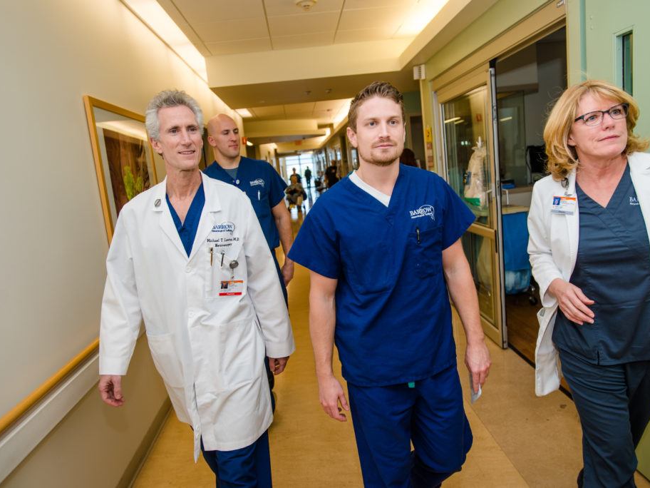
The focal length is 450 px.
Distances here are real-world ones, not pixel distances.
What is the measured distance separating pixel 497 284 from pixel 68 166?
9.78 feet

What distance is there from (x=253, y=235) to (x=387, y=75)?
435 centimetres

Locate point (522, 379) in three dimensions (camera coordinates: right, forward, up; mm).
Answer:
(1349, 3043, -925)

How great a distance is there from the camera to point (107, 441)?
7.39 feet

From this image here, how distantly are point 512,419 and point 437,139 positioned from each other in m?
2.88

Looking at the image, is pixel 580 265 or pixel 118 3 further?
pixel 118 3

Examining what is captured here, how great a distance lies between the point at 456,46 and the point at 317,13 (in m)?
1.29

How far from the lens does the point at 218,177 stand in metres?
2.99

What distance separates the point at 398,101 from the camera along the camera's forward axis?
5.08 ft

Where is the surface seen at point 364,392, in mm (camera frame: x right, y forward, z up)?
(137, 1558, -514)

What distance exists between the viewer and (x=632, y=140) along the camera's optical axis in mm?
1534

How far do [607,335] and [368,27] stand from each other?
4.13m

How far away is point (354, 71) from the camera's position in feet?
17.4

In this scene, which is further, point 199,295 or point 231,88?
point 231,88

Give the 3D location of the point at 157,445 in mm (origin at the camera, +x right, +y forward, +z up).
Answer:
(-1038, 2817, -1246)

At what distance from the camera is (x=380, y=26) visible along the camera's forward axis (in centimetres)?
467

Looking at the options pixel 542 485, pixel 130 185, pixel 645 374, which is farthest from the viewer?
pixel 130 185

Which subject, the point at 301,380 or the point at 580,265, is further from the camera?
the point at 301,380

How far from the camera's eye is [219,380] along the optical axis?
1.68m

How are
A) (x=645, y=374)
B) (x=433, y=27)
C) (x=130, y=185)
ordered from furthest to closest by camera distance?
(x=433, y=27) → (x=130, y=185) → (x=645, y=374)

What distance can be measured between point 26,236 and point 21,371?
0.51m

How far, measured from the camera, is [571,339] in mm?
1621

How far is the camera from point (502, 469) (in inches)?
86.8
